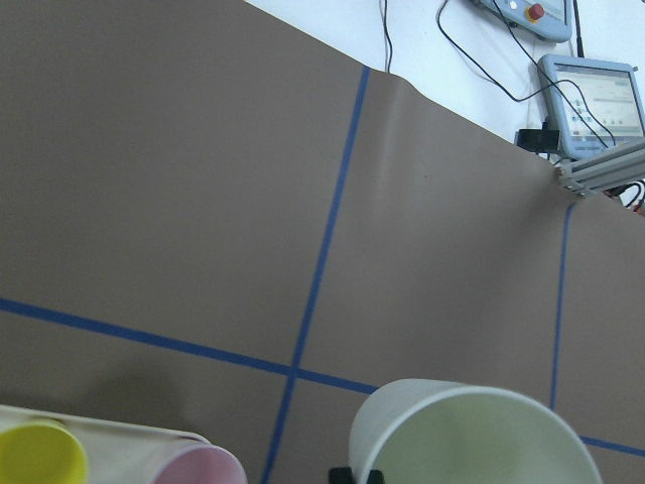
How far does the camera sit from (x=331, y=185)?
21.77 inches

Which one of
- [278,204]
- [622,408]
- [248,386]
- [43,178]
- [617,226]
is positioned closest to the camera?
[43,178]

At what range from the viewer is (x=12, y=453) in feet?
1.217

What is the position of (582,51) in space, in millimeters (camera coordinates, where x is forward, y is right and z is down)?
(1004, 557, -415)

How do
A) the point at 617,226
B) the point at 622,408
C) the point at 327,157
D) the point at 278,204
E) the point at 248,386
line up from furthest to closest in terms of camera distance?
the point at 617,226, the point at 622,408, the point at 327,157, the point at 278,204, the point at 248,386

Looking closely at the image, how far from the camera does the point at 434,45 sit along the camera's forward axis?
0.829 meters

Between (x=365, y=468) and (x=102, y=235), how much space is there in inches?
13.61

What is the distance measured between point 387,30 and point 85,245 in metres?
0.601

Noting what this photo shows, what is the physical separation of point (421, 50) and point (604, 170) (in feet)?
1.165

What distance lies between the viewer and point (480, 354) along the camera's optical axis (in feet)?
2.007

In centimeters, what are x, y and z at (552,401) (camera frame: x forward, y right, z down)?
(65.8, 32.3, 22.1)

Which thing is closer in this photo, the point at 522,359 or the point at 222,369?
the point at 222,369

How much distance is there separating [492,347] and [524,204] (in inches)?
8.85

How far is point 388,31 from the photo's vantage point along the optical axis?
0.784 metres

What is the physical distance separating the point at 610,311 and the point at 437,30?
56.0 centimetres

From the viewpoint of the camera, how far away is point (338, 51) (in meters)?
0.592

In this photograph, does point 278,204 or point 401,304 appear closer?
point 278,204

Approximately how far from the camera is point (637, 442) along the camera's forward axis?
730 mm

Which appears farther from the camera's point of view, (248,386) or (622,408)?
(622,408)

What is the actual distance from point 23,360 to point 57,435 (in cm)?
6.8

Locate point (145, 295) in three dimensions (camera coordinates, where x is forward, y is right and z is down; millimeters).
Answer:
(440, -166, 48)

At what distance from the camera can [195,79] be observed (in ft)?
1.640

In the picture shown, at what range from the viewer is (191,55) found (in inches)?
19.81
